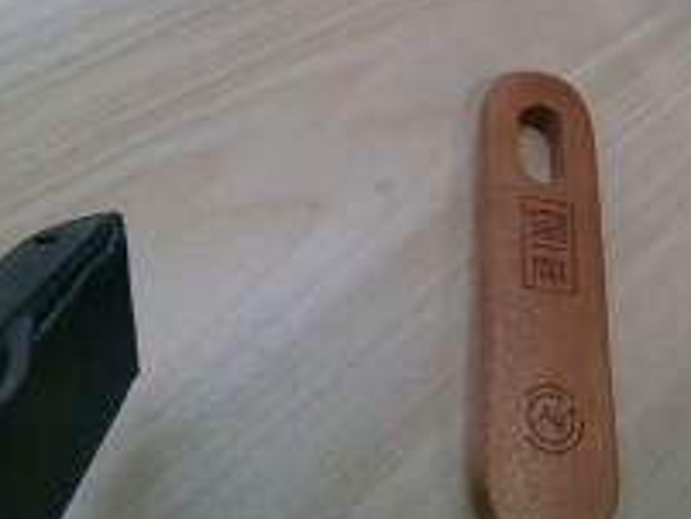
**i need the depth for the surface at column 194, row 201**
It's about 0.147 m away.

**I'd like the distance from the camera to the wooden spatula at column 544, row 359.**
It's 0.136 m away.

**How much distance separates the camera from the surface at column 238, row 283?**
That's 0.142 m.

